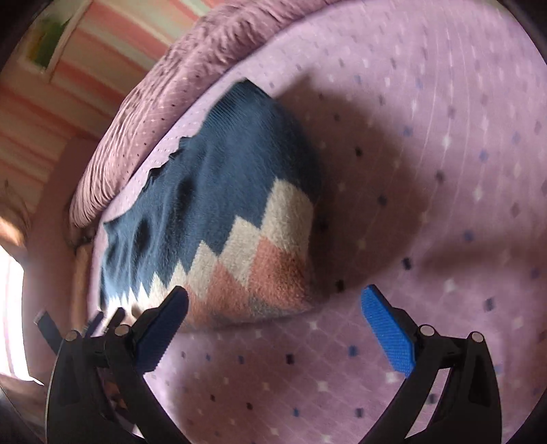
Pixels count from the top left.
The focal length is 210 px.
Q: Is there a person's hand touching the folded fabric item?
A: No, there is no hand touching it.
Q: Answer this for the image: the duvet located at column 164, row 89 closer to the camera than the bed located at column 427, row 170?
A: No.
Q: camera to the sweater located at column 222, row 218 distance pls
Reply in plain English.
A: The depth is 0.176 m.
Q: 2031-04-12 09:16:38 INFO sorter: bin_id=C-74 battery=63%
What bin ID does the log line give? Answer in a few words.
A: Bin C-74
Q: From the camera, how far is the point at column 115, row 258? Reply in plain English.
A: It's 0.352 m away.
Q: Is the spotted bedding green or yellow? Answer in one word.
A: Purple
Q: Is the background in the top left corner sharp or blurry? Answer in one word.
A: Blurry
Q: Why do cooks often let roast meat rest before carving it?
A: Resting helps the meat keep more of its juices when it is cut.
